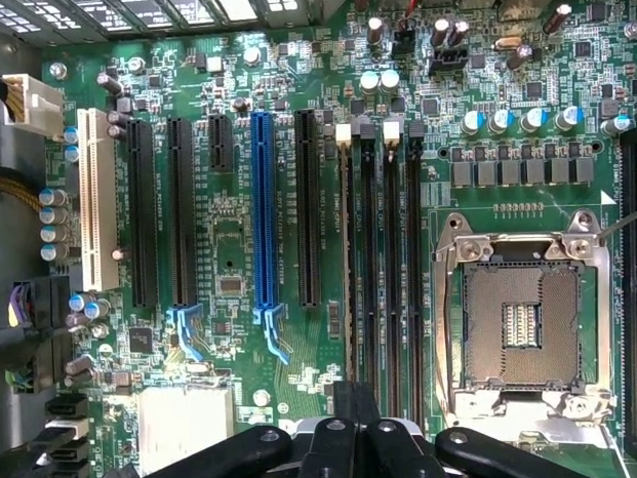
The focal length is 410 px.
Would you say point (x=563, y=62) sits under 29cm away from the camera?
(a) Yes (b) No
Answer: a
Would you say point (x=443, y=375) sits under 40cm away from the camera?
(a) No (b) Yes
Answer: b
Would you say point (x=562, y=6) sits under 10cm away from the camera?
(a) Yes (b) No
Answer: b
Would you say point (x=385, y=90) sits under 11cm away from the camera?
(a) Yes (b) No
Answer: b
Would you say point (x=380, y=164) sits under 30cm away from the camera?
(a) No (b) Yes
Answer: b
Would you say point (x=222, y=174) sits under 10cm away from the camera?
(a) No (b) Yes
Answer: a
